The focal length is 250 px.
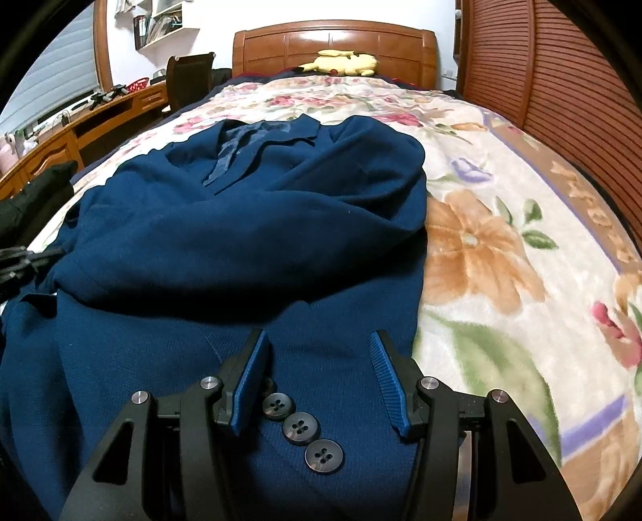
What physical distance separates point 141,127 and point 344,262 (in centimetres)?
178.9

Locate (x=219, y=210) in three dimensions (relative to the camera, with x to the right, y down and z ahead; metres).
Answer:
(-0.053, -0.033, 0.121)

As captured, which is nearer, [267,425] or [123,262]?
[267,425]

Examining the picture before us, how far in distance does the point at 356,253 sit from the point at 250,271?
5.6 cm

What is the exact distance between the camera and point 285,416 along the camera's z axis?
8.3 centimetres

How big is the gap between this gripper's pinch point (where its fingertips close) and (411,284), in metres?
0.06

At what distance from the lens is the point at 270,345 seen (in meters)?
0.11

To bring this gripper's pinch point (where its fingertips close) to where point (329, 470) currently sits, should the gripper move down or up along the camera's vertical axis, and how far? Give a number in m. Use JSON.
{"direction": "down", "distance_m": 0.030}

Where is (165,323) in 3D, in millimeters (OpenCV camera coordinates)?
(-84, 27, 115)

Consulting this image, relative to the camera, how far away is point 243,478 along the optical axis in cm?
6.1

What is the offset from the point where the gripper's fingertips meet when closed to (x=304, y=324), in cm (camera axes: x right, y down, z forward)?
(-0.8, -1.2, -1.2)

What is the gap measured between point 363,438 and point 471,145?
41.6 centimetres

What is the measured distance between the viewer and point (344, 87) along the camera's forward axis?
89.2 cm

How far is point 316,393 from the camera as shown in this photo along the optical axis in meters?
0.09

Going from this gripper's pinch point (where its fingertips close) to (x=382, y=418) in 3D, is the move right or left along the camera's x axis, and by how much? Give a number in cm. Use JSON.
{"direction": "right", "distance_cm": 2.2}

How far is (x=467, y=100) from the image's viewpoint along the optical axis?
2.883ft

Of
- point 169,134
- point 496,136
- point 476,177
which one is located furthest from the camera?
point 169,134

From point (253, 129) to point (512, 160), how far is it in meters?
0.39

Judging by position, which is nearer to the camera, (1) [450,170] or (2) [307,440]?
(2) [307,440]

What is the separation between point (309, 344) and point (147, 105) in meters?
1.84

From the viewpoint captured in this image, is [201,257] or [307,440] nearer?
[307,440]

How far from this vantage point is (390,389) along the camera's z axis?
79 millimetres

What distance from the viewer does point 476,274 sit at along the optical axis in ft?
0.45

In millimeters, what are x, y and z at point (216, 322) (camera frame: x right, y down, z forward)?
(-54, 25, 120)

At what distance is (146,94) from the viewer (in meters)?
0.99

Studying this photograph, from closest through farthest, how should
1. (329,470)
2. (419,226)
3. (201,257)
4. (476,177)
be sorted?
(329,470), (201,257), (419,226), (476,177)

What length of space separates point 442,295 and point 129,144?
34.36 inches
